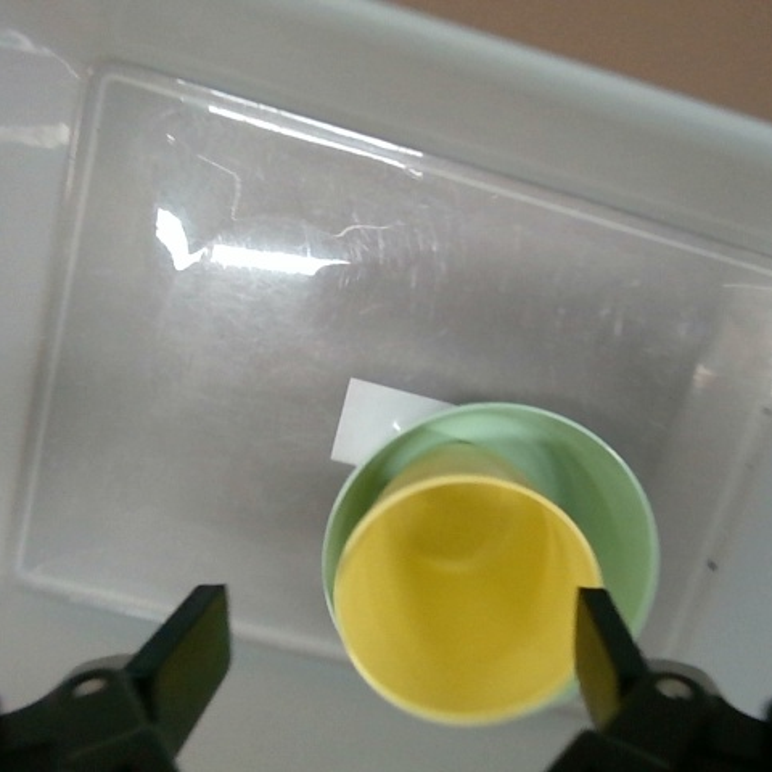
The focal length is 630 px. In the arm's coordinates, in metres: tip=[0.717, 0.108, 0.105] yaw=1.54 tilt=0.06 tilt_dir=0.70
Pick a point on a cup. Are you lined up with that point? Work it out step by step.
Cup: pixel (462, 566)
Going straight down, the gripper lands at: (407, 509)
Gap right in the image ≈ 0.023 m
Gap up in the image ≈ -0.025 m
Image right, in the arm's axes = (cos(yaw), sin(yaw)) = (cos(1.54), sin(1.54)) = (0.031, 1.000)
Image up, in the arm's axes = (-sin(yaw), cos(yaw)) = (-1.000, 0.031)
Move = gap right * image right + gap up * image up = 0.023 * (0.031, 1.000) + (-0.025) * (-1.000, 0.031) = (0.026, 0.022) m
New position = tip + move = (0.717, 0.108) + (0.026, 0.022) = (0.743, 0.130) m
Length of the move = sqrt(0.026^2 + 0.022^2) = 0.034 m
Lined up (within 0.02 m)? 0.034 >= 0.02, so no
